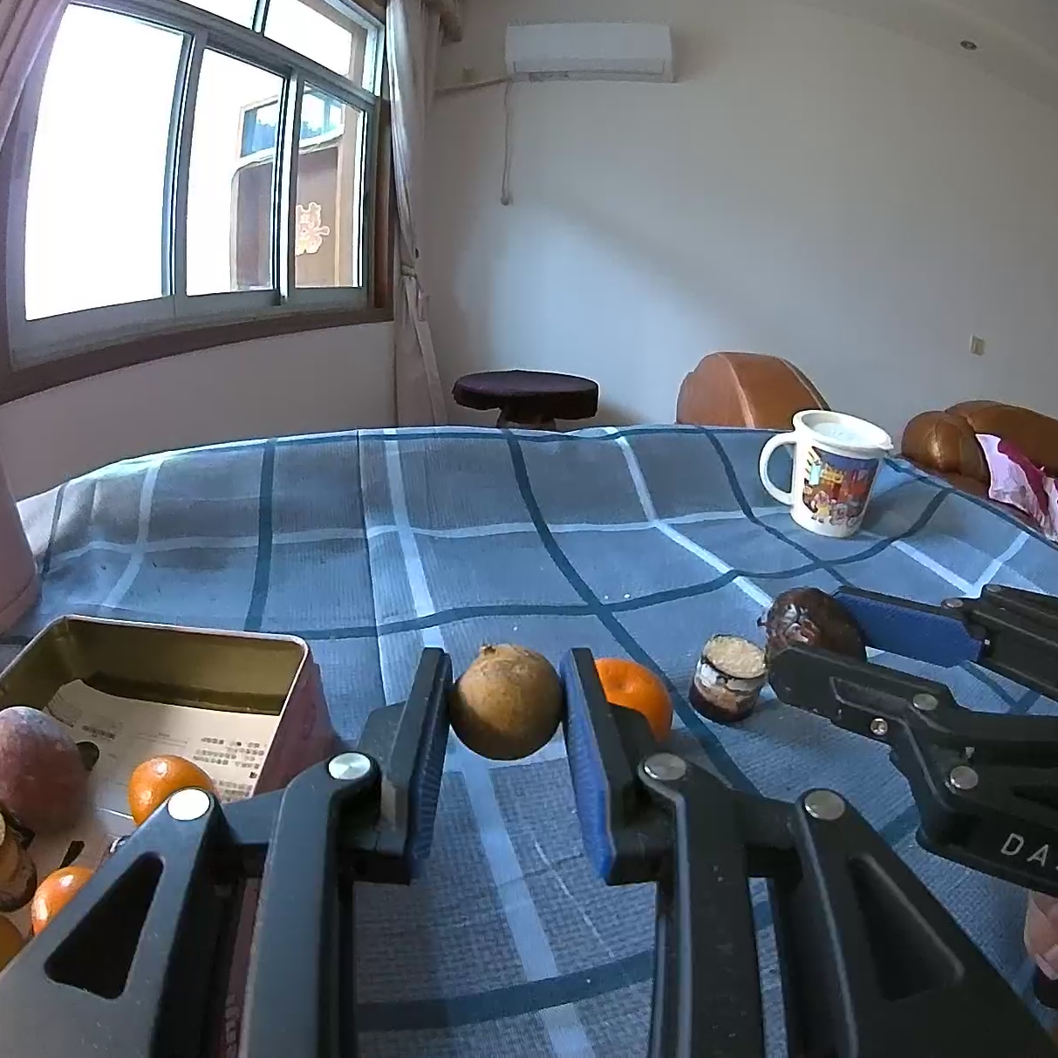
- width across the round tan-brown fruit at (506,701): 2.2 cm
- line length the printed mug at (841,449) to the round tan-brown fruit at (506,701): 41.2 cm
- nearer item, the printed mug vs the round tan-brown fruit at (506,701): the round tan-brown fruit
